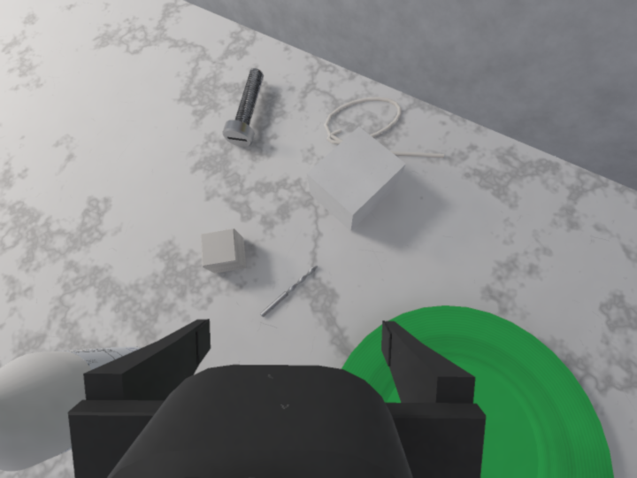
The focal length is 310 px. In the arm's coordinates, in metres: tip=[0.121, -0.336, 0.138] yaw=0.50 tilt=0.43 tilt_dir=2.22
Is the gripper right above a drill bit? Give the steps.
Drill bit: pixel (286, 294)
Where the gripper would land: (313, 333)
Gap right in the picture ~ -0.025 m
Gap up in the picture ~ 0.033 m
Picture right, in the arm's axes = (cos(yaw), sin(yaw)) = (cos(0.50), sin(0.50)) = (0.878, 0.479)
Picture up, in the arm's axes = (-sin(yaw), cos(yaw)) = (-0.479, 0.878)
Move = gap right * picture right + gap up * picture up = -0.025 * (0.878, 0.479) + 0.033 * (-0.479, 0.878) = (-0.038, 0.017) m
New position = tip + move = (0.121, -0.336) + (-0.038, 0.017) = (0.083, -0.319) m
Length of the move = sqrt((-0.038)**2 + 0.017**2) = 0.042 m
Lined up (within 0.02 m)? 0.042 >= 0.02, so no
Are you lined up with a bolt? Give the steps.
Bolt: pixel (240, 126)
Where the gripper would land: (313, 333)
Gap right in the picture ~ -0.073 m
Gap up in the picture ~ 0.192 m
Picture right, in the arm's axes = (cos(yaw), sin(yaw)) = (cos(0.50), sin(0.50)) = (0.878, 0.479)
Picture up, in the arm's axes = (-sin(yaw), cos(yaw)) = (-0.479, 0.878)
Move = gap right * picture right + gap up * picture up = -0.073 * (0.878, 0.479) + 0.192 * (-0.479, 0.878) = (-0.156, 0.134) m
New position = tip + move = (0.121, -0.336) + (-0.156, 0.134) = (-0.035, -0.202) m
Length of the move = sqrt((-0.156)**2 + 0.134**2) = 0.206 m
Lined up (within 0.02 m)? 0.206 >= 0.02, so no
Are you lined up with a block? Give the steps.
Block: pixel (223, 250)
Where the gripper would land: (313, 333)
Gap right in the picture ~ -0.076 m
Gap up in the picture ~ 0.067 m
Picture right, in the arm's axes = (cos(yaw), sin(yaw)) = (cos(0.50), sin(0.50)) = (0.878, 0.479)
Picture up, in the arm's axes = (-sin(yaw), cos(yaw)) = (-0.479, 0.878)
Move = gap right * picture right + gap up * picture up = -0.076 * (0.878, 0.479) + 0.067 * (-0.479, 0.878) = (-0.099, 0.022) m
New position = tip + move = (0.121, -0.336) + (-0.099, 0.022) = (0.022, -0.314) m
Length of the move = sqrt((-0.099)**2 + 0.022**2) = 0.101 m
Lined up (within 0.02 m)? 0.101 >= 0.02, so no
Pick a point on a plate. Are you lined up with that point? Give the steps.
Plate: pixel (509, 390)
Where the gripper would land: (313, 333)
Gap right in the picture ~ 0.155 m
Gap up in the picture ~ -0.041 m
Picture right, in the arm's axes = (cos(yaw), sin(yaw)) = (cos(0.50), sin(0.50)) = (0.878, 0.479)
Picture up, in the arm's axes = (-sin(yaw), cos(yaw)) = (-0.479, 0.878)
Move = gap right * picture right + gap up * picture up = 0.155 * (0.878, 0.479) + (-0.041) * (-0.479, 0.878) = (0.156, 0.038) m
New position = tip + move = (0.121, -0.336) + (0.156, 0.038) = (0.277, -0.298) m
Length of the move = sqrt(0.156**2 + 0.038**2) = 0.161 m
Lined up (within 0.02 m)? 0.161 >= 0.02, so no
